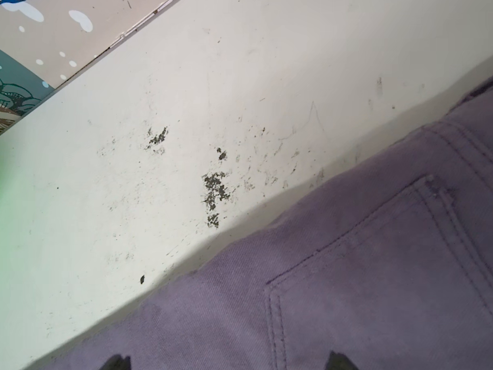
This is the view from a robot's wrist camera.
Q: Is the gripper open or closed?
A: The gripper looks open, with its two dark tips well apart at the bottom edge.
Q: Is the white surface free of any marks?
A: No, it has dark marks.
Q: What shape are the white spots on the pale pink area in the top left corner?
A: Rounded, mostly oval.
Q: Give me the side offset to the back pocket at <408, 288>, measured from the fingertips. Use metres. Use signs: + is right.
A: 0.104
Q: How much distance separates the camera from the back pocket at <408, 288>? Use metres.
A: 0.154
